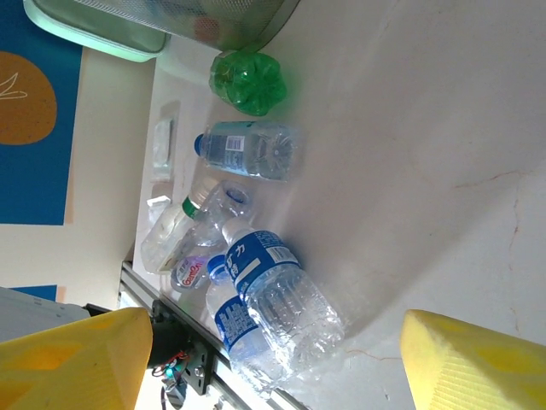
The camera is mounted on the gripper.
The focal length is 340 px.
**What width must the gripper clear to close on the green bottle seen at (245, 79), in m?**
Roughly 0.057 m.

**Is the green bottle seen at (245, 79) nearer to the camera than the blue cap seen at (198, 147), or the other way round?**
That would be the green bottle.

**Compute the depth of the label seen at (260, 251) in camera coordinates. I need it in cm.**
30.6 cm or so.

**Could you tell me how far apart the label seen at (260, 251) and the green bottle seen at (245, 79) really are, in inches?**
Looks like 6.6 in.

